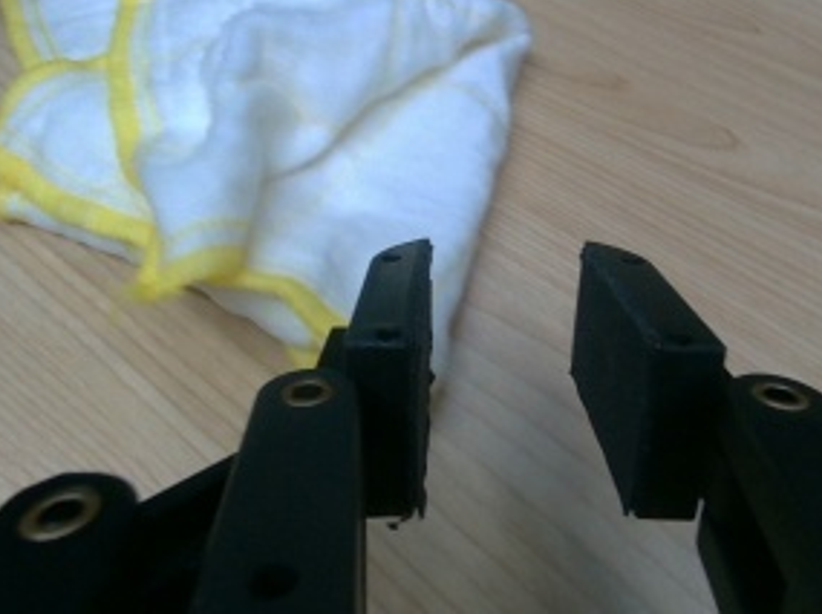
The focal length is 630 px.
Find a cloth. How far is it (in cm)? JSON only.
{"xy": [266, 125], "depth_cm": 16.1}
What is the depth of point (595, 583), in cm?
12.7
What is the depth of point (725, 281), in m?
0.17
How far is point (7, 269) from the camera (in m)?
0.16
